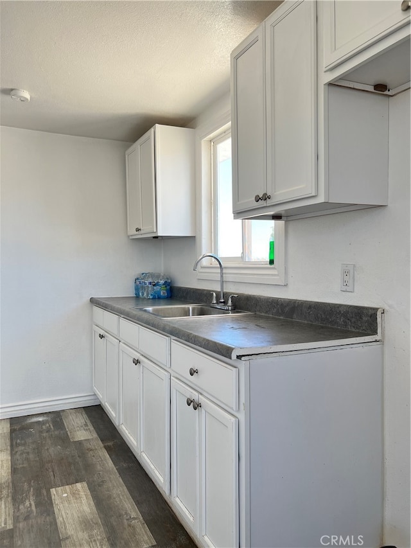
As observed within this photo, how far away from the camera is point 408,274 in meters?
1.44

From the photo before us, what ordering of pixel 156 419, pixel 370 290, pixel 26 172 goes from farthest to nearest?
pixel 26 172 → pixel 156 419 → pixel 370 290

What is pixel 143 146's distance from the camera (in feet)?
10.2

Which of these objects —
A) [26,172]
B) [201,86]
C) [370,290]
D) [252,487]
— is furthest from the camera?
[26,172]

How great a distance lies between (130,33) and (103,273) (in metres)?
2.02

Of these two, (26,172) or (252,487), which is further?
(26,172)

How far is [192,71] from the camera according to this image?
7.64ft

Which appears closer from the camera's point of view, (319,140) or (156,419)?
(319,140)

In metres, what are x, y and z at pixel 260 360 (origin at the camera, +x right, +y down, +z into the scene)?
(0.18, 0.27, 1.32)

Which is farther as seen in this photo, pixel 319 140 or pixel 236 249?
pixel 236 249

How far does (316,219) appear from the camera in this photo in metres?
1.88

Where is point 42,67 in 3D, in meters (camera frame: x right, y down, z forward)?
(-0.88, -1.12, 2.24)

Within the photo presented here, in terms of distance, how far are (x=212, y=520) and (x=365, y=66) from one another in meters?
1.62

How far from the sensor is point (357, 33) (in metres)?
1.25

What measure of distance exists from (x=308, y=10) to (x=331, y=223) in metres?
0.80

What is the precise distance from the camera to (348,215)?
170 cm

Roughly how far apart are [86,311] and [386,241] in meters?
2.61

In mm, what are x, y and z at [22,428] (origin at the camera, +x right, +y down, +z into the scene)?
(-1323, 1121, 3002)

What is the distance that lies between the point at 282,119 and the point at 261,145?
0.17 metres

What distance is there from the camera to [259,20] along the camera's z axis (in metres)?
1.88

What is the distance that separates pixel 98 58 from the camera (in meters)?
2.16

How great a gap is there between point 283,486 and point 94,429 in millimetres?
1980

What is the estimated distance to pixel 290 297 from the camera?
206 cm
